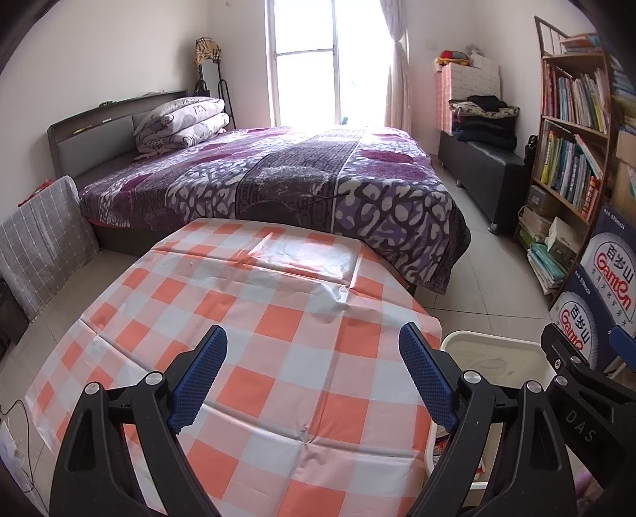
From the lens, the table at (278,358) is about 29 cm away.
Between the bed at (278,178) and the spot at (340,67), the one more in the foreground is the bed at (278,178).
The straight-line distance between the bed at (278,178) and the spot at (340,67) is 224 cm.
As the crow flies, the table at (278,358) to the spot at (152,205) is 73 cm.
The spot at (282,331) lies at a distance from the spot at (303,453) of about 17 cm.
